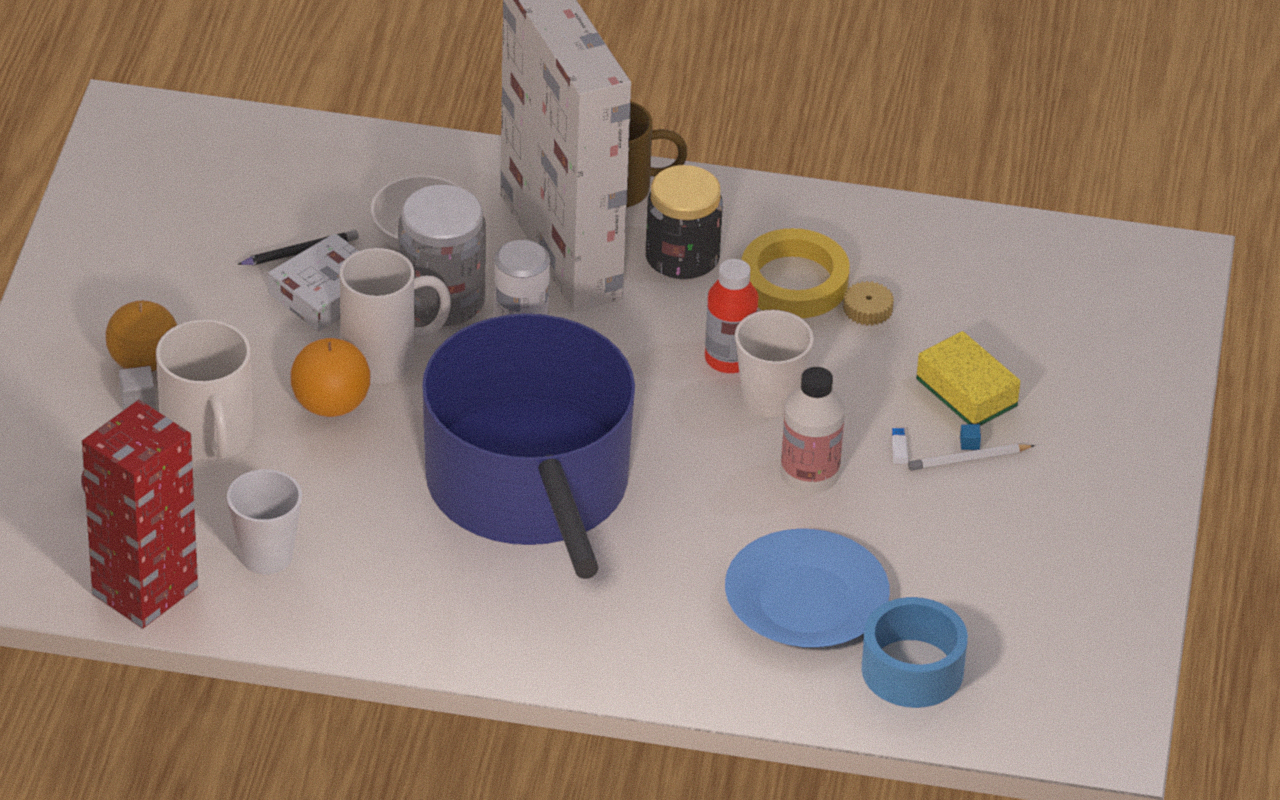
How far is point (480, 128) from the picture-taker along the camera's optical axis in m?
6.033

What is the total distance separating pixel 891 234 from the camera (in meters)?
4.859

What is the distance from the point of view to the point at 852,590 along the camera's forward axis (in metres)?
4.486

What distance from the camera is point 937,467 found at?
15.144ft

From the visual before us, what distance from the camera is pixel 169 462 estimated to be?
4.327 meters

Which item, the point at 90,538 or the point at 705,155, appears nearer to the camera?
the point at 90,538

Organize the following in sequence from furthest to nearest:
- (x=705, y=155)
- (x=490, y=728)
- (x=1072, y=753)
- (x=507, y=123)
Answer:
(x=705, y=155) > (x=490, y=728) > (x=507, y=123) > (x=1072, y=753)

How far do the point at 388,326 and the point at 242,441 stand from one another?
0.588 feet

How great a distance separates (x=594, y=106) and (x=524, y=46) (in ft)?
0.451

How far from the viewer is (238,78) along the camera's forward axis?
6.089 m

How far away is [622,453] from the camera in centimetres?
451.7

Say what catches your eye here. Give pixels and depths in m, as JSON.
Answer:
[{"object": "mug", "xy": [207, 386], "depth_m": 4.522}, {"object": "pencil", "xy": [967, 456], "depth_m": 4.617}]

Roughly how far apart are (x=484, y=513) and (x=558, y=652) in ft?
0.543

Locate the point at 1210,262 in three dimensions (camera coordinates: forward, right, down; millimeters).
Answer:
(4843, 574, -138)

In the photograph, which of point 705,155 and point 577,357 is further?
point 705,155

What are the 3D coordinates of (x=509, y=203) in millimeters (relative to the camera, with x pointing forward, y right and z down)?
(4861, -132, -199)

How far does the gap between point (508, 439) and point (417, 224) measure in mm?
231

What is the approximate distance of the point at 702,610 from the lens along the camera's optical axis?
175.92 inches
